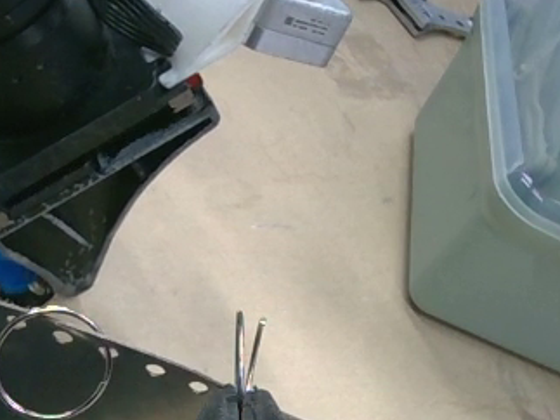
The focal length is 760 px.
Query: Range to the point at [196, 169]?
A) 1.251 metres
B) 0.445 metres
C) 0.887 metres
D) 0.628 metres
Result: B
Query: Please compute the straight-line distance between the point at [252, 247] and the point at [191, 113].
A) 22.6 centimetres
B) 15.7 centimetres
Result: B
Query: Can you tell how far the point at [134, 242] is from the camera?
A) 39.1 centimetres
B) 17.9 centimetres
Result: A
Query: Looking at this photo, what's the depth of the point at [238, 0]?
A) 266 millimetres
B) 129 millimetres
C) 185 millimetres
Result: A
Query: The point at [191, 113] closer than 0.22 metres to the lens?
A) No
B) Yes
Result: A
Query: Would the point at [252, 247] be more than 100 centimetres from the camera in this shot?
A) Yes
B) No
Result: B
